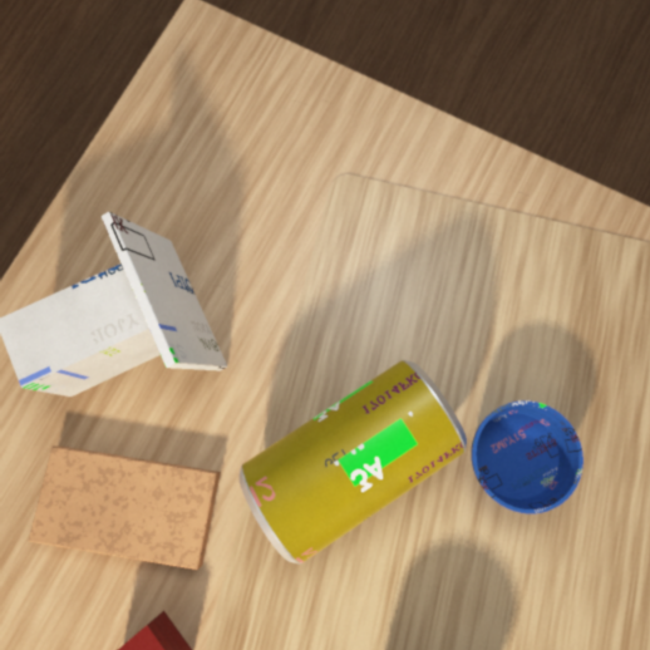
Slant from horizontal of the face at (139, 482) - 0 degrees
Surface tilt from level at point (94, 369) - 90 degrees
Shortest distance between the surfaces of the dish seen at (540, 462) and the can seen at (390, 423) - 0.2 inches
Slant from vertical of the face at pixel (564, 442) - 11 degrees
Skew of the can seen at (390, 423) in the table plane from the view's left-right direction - 33 degrees
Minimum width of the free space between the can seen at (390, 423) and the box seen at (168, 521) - 0.9 inches
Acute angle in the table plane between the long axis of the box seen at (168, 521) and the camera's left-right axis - 9 degrees
